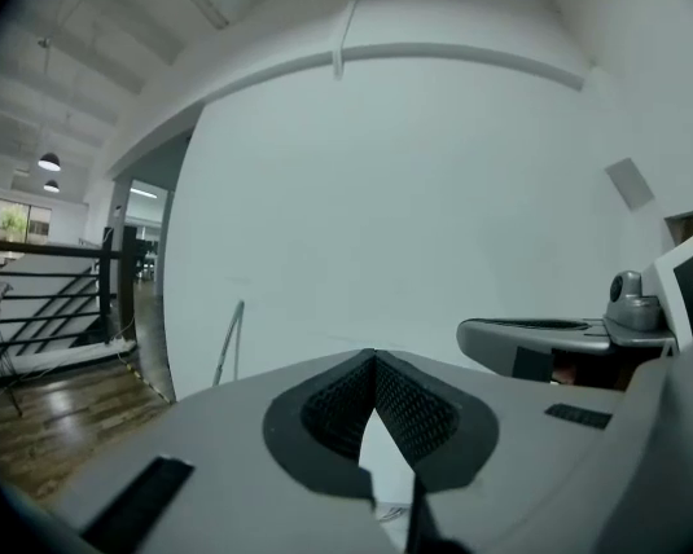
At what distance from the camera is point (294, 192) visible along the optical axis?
685mm

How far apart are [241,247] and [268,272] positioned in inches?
6.94

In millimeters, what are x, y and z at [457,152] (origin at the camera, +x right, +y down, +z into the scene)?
(365, -414, 506)

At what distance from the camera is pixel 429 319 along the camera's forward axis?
1.859 feet

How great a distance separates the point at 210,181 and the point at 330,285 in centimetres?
83.2

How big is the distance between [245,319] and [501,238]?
0.978 meters

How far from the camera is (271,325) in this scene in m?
0.732

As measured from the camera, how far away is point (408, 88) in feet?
1.751

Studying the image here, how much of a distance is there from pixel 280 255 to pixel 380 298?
0.391 metres

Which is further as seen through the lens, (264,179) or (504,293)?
(264,179)

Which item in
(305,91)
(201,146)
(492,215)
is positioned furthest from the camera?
(201,146)

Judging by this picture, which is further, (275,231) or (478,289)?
(275,231)

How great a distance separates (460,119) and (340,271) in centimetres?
69.6

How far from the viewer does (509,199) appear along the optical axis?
18.36 inches

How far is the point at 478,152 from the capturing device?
1.585 feet

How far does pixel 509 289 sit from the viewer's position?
486 mm

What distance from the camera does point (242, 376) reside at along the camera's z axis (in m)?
0.790

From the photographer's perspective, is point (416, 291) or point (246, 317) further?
point (246, 317)

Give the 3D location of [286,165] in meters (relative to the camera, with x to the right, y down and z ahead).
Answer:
(-0.246, -0.437, 0.694)

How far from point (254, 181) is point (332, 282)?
21.61 inches

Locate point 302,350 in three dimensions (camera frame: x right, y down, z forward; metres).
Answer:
(-0.161, 0.265, 0.696)

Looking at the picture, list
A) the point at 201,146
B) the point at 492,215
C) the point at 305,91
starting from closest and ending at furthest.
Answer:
the point at 492,215 → the point at 305,91 → the point at 201,146

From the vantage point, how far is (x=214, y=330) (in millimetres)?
833
